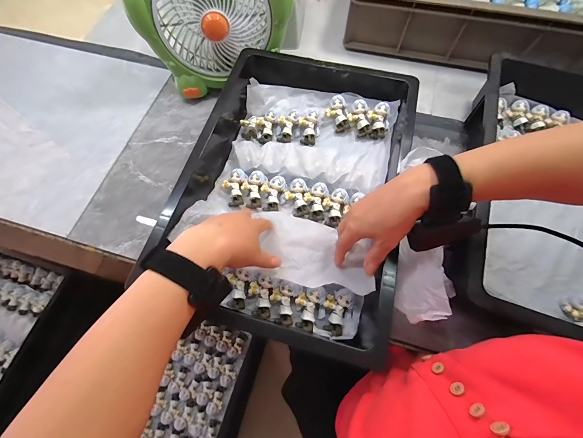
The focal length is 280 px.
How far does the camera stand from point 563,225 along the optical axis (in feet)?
1.415

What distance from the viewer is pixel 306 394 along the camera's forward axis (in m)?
0.520

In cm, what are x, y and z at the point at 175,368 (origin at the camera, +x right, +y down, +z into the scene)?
(-30.6, 39.5, 72.9)

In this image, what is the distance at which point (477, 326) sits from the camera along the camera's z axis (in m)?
0.364

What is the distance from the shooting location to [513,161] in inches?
9.17

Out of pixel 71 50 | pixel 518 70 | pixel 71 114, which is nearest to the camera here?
pixel 518 70

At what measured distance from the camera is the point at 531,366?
0.220 m

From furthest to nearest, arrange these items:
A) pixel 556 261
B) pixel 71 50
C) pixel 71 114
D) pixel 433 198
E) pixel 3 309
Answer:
pixel 3 309, pixel 71 50, pixel 71 114, pixel 556 261, pixel 433 198

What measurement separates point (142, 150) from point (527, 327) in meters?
0.610

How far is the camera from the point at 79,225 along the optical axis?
1.448 feet

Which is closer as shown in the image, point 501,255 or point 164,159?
point 501,255

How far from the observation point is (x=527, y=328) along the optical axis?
29.7cm

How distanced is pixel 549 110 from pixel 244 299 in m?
0.586

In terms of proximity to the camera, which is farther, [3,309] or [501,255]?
[3,309]

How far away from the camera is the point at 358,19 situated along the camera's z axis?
0.539 m

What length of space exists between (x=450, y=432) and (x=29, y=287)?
106.9 cm

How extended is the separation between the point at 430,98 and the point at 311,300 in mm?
445

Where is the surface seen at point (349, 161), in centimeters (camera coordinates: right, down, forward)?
(9.7, -9.6, 46.1)

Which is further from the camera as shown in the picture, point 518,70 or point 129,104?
point 129,104

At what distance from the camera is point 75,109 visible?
52.1 cm

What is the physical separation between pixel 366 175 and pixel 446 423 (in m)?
0.330

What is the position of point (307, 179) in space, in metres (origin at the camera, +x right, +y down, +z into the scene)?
(0.026, -0.066, 0.456)

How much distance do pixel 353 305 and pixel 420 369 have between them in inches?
4.72
